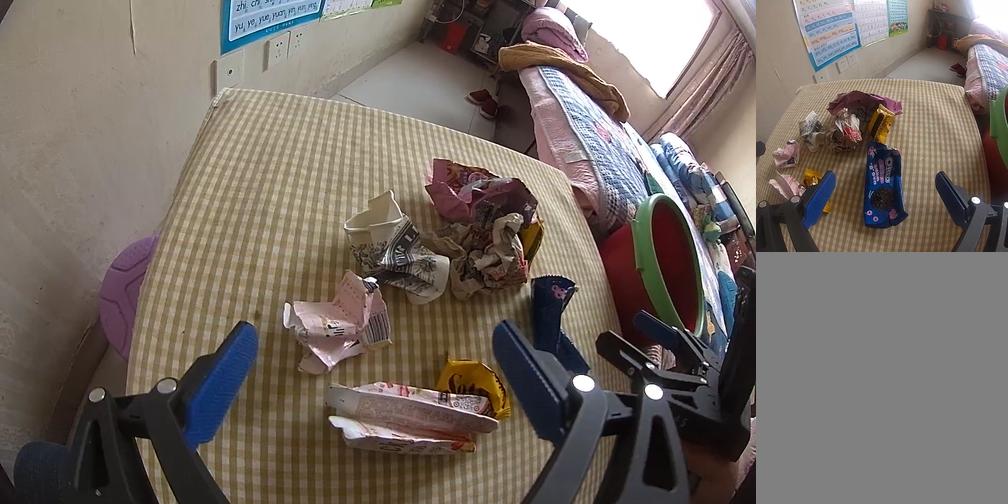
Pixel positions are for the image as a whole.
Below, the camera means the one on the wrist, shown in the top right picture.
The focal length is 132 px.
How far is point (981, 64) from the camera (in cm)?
37.7
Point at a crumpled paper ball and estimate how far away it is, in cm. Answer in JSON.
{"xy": [844, 134], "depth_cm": 19.8}
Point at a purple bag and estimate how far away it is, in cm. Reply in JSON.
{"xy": [859, 102], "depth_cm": 22.8}
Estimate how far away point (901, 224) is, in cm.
15.8
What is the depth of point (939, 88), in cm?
32.6
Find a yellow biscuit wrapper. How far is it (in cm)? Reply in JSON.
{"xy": [880, 124], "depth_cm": 21.7}
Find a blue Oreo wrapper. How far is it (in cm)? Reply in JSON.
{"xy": [883, 185], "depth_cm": 18.4}
